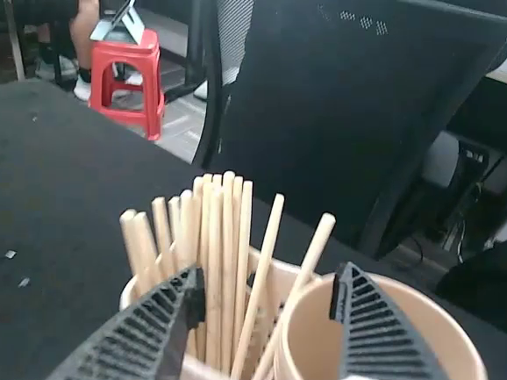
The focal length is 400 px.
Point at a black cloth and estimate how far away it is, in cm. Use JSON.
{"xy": [50, 171], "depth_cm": 43.5}
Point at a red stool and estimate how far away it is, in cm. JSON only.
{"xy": [142, 56], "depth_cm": 128.8}
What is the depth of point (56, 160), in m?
0.450
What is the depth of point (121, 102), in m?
1.528
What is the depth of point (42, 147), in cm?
46.2
